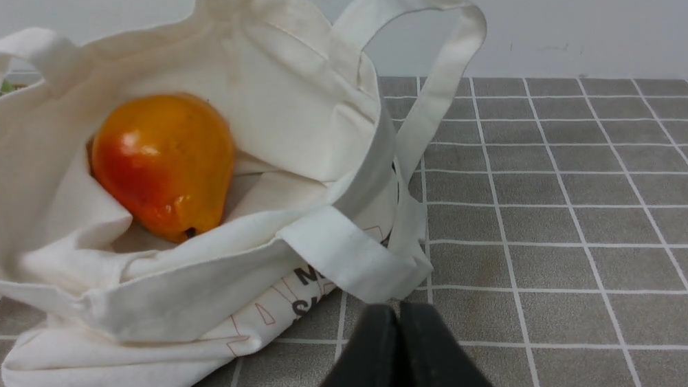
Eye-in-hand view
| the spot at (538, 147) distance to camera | 47.0 cm |
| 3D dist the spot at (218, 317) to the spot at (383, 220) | 10.0 cm |
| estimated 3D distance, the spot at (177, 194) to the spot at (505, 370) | 19.6 cm |
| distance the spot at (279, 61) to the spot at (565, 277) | 20.9 cm |
